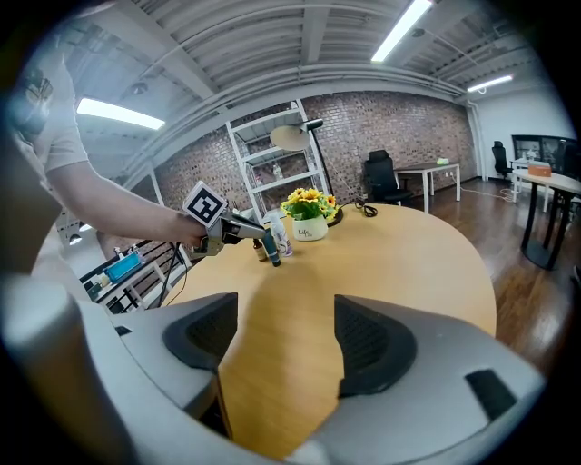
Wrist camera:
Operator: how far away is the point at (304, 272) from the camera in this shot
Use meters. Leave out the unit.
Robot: 0.323
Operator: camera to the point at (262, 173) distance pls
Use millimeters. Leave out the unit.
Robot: 2285
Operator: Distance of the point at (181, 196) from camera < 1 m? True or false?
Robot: false
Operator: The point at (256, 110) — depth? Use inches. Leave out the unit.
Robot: 76.4
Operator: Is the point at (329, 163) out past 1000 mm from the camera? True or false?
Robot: true
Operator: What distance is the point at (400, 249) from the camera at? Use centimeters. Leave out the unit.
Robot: 27.2
